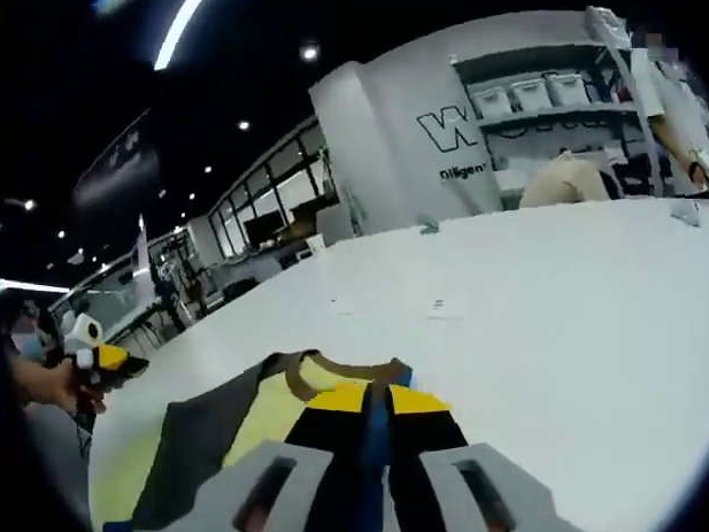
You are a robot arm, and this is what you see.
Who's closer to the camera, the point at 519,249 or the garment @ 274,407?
The garment @ 274,407.
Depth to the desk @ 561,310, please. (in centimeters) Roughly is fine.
19 cm.
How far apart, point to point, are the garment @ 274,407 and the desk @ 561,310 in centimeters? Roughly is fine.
32 cm.
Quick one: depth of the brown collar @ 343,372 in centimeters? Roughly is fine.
23 cm.
